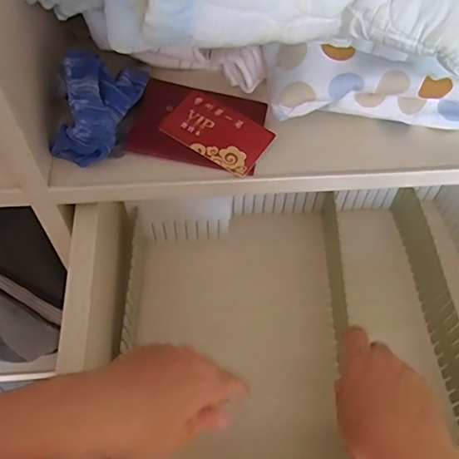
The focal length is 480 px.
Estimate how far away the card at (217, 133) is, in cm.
40.8
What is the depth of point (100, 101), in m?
0.37
